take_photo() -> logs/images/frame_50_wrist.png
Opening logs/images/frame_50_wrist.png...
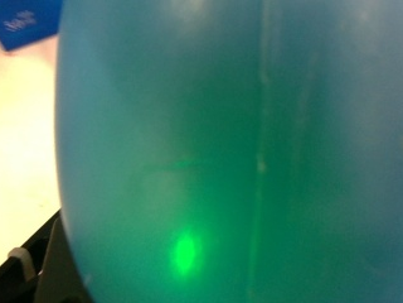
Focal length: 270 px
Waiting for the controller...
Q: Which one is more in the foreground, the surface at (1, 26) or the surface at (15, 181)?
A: The surface at (15, 181)
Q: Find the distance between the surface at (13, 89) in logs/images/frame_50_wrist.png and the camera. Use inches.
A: 12.4in
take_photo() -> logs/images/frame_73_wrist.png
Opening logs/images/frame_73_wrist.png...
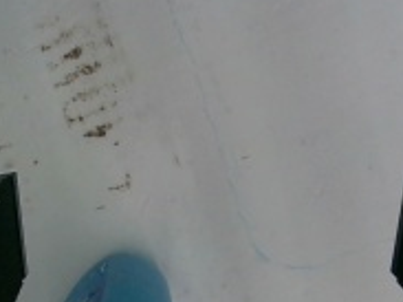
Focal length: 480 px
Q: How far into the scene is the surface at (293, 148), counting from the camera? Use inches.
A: 11.2in
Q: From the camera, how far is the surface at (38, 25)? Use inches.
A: 10.4in
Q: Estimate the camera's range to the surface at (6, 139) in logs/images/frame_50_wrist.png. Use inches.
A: 10.8in
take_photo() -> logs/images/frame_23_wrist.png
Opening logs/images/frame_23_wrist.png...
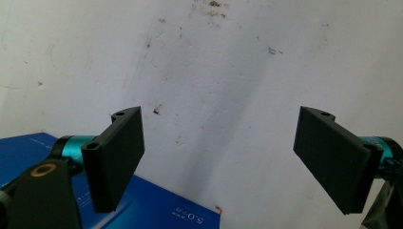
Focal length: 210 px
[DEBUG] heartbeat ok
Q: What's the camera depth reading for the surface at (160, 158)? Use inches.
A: 9.7in
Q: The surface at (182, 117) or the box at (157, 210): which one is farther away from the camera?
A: The surface at (182, 117)
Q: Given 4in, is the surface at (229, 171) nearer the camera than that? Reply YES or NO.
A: NO
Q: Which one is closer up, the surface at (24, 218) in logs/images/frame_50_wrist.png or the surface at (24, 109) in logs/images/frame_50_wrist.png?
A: The surface at (24, 218) in logs/images/frame_50_wrist.png
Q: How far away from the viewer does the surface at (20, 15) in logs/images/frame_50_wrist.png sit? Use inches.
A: 12.7in
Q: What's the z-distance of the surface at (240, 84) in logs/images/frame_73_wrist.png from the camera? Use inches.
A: 11.0in
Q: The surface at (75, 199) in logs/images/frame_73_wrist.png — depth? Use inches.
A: 10.6in
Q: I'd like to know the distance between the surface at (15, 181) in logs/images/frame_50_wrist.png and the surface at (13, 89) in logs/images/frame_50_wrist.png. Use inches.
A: 5.2in
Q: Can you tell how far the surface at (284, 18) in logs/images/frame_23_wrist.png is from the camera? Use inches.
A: 8.5in
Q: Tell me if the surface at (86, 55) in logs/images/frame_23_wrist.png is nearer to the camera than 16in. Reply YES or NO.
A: YES
